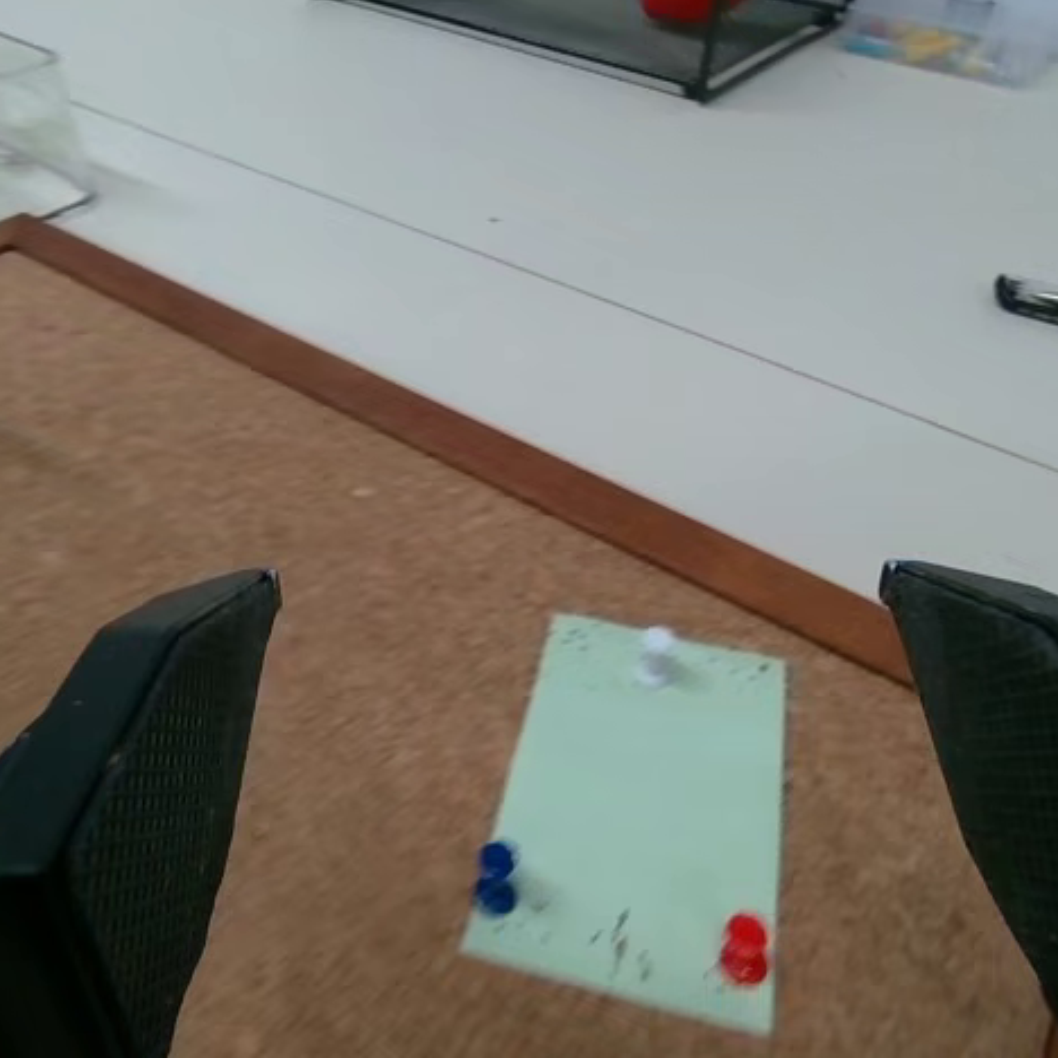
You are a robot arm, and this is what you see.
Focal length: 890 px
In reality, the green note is 5 cm wide.
